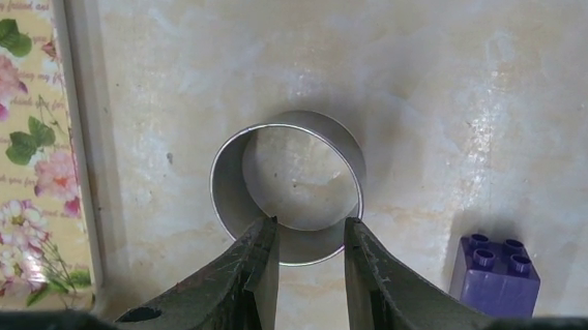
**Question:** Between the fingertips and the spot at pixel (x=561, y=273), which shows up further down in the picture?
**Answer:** the spot at pixel (x=561, y=273)

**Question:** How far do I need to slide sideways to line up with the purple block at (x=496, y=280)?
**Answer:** right: 8 cm

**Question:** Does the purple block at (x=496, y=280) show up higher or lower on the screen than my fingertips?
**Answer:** lower

